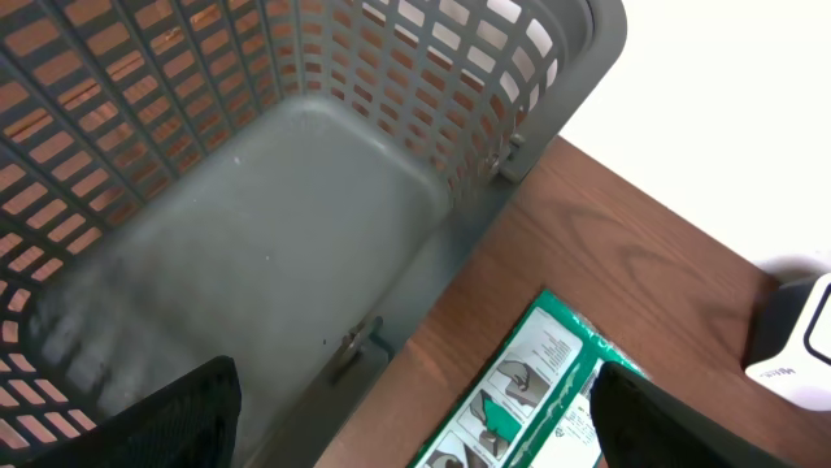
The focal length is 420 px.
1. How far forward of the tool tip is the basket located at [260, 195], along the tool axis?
Approximately 34 cm.
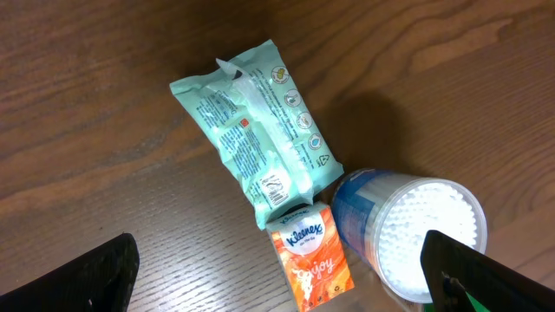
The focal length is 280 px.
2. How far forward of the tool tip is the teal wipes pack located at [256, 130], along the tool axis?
Approximately 13 cm.
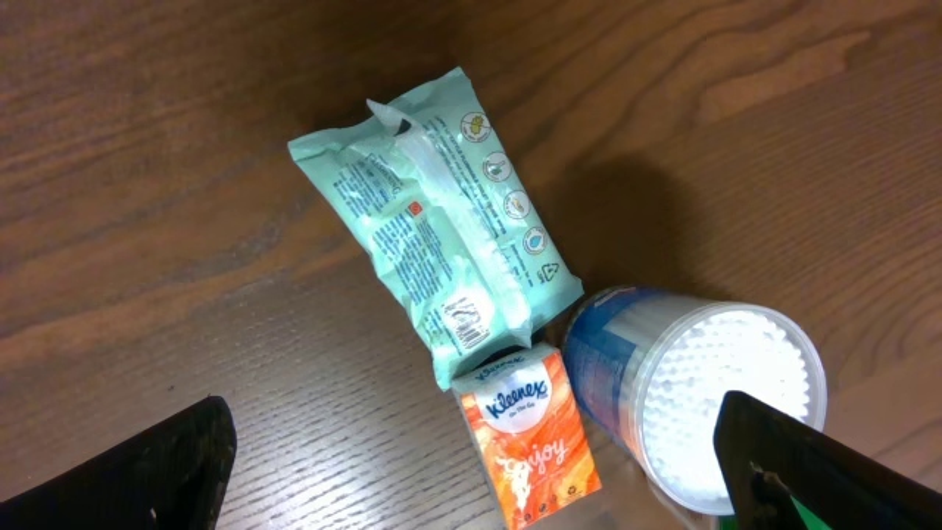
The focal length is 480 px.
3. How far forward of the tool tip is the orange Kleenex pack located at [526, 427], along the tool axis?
Approximately 9 cm.
